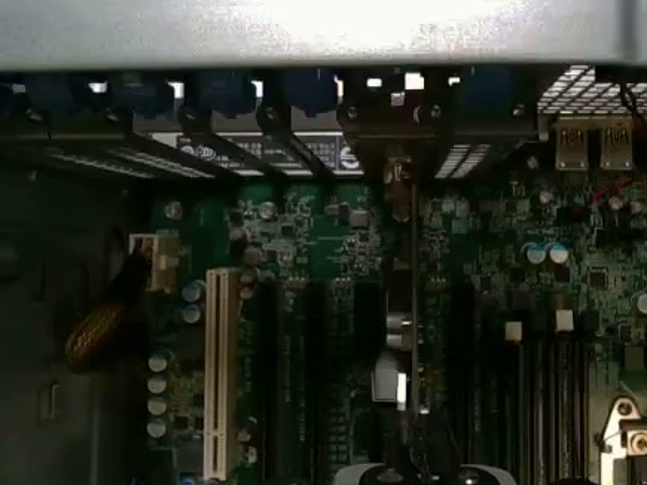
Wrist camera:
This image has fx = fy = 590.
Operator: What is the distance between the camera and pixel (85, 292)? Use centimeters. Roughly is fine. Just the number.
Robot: 23
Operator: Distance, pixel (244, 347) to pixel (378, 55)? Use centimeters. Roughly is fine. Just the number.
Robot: 18
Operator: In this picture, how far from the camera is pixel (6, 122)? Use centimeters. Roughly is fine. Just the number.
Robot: 15
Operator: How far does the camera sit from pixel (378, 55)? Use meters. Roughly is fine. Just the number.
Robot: 0.10
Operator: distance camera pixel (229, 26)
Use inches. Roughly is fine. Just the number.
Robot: 4
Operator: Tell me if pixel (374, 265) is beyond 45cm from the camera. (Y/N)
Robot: N
